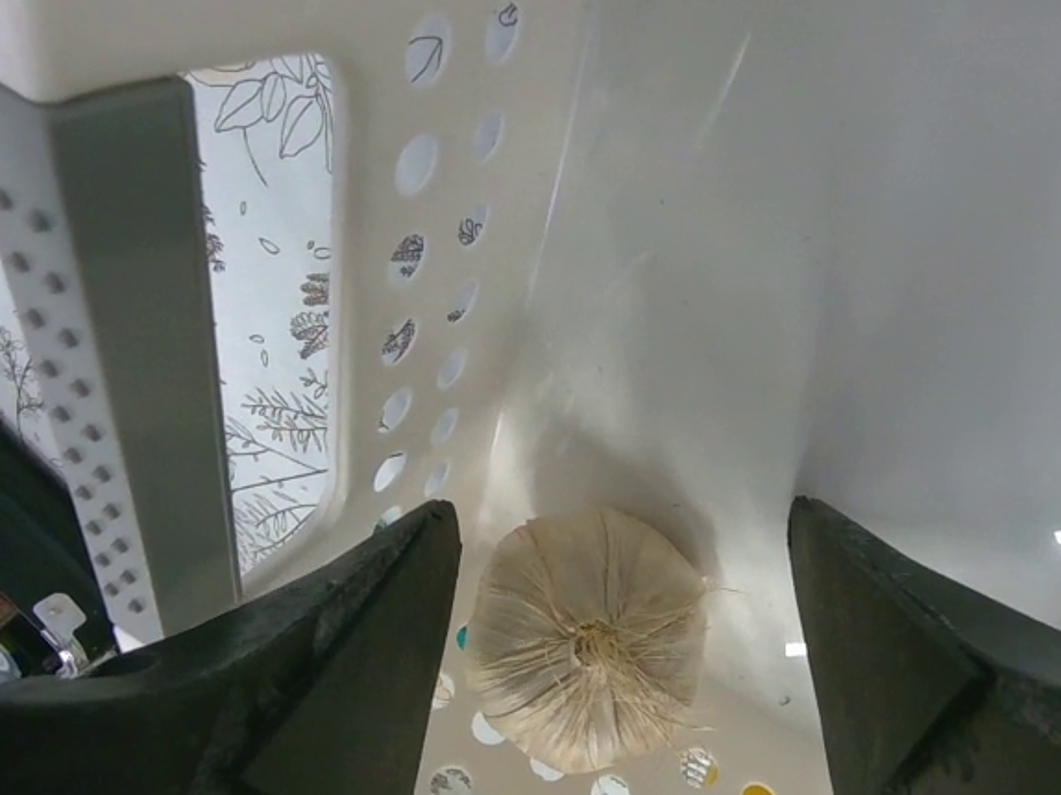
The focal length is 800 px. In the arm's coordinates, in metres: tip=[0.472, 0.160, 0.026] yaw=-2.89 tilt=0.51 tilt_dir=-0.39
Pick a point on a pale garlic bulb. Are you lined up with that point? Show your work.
Pale garlic bulb: at (590, 638)
Going straight down, the gripper lands at: (658, 464)
Gap right in the image ~ 0.001 m
Gap up in the image ~ -0.018 m
Image right, in the arm's axes = (cos(yaw), sin(yaw)) = (cos(-2.89), sin(-2.89)) = (-0.969, -0.249)
Image up, in the arm's axes = (-sin(yaw), cos(yaw)) = (0.249, -0.969)
Move = gap right * image right + gap up * image up = 0.001 * (-0.969, -0.249) + (-0.018) * (0.249, -0.969) = (-0.005, 0.017) m
New position = tip + move = (0.472, 0.160) + (-0.005, 0.017) = (0.467, 0.177) m
Distance to move = sqrt((-0.005)**2 + 0.017**2) = 0.018 m
Lined up (within 0.02 m)? 0.018 < 0.02, so yes
